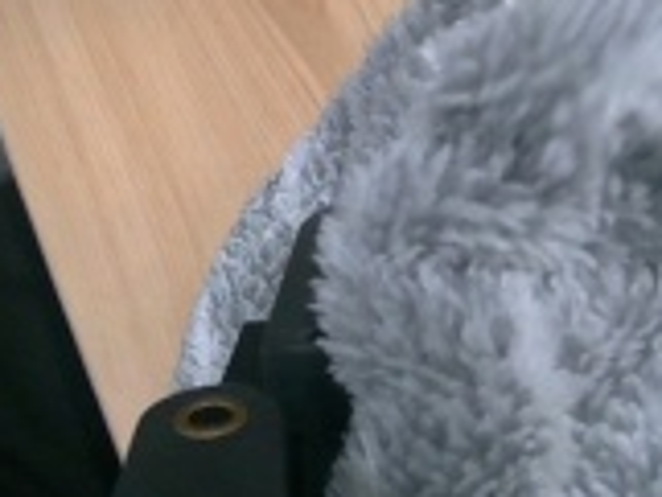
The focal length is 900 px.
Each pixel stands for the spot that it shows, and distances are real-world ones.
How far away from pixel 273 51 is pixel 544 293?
0.660ft

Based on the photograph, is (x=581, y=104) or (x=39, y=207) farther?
(x=39, y=207)

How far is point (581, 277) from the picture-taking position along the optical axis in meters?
0.07

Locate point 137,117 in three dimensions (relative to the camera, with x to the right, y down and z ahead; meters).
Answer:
(-0.054, -0.038, 0.260)

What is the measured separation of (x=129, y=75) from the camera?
0.875ft

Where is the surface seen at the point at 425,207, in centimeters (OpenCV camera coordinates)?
(0.8, -0.4, 7.8)

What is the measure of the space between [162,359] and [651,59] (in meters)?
0.17

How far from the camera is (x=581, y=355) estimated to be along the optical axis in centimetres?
7.1

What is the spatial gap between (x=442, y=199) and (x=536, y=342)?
0.60 inches

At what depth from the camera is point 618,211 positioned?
0.244 ft

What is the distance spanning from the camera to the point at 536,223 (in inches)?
2.96

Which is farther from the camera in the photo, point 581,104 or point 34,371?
point 34,371

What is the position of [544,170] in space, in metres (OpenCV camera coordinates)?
(0.019, -0.007, 0.076)

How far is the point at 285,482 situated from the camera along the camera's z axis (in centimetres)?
6.8

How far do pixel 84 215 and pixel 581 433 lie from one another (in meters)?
0.20

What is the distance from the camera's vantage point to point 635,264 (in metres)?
0.07

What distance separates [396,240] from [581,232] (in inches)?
0.63

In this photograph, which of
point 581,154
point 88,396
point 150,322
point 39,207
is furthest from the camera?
point 88,396

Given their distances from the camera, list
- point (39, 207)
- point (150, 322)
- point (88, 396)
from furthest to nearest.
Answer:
1. point (88, 396)
2. point (39, 207)
3. point (150, 322)

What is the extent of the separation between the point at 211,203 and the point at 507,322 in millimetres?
178

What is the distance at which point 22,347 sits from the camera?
1.075 ft

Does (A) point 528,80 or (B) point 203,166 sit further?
(B) point 203,166

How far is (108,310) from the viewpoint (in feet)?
0.77
